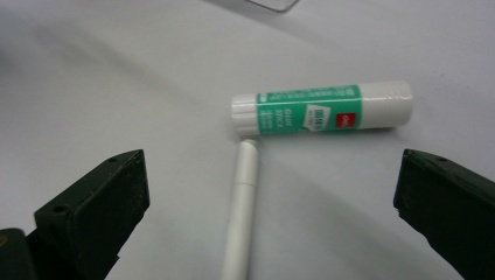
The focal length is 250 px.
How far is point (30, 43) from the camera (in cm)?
26.3
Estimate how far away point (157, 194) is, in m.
0.157
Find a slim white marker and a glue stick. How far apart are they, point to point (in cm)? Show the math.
Slim white marker: pixel (236, 259), depth ≈ 12.3 cm
Glue stick: pixel (360, 106), depth ≈ 13.5 cm
Difference in the image plane ≈ 10.0 cm
Depth difference = 13.5 − 12.3 = 1.2 cm
Total distance = √(difference in the image plane² + depth difference²) = √(10.0² + 1.2²) = 10.1 cm
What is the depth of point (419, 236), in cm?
12.2
